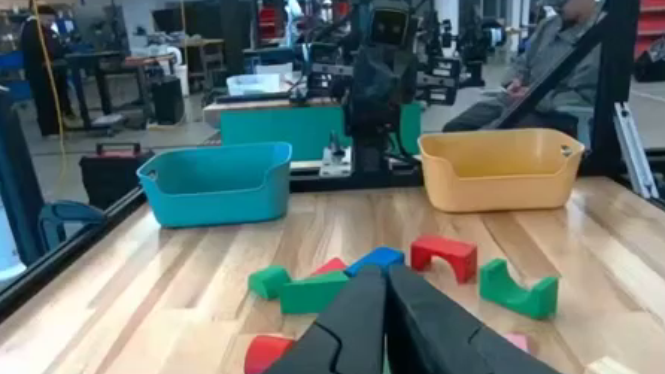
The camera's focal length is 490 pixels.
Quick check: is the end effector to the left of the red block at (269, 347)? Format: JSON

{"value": false}

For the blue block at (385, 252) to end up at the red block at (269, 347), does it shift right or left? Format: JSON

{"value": "left"}

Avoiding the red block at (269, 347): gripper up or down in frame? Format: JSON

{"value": "up"}

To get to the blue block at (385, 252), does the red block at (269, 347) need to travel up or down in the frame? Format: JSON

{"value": "up"}

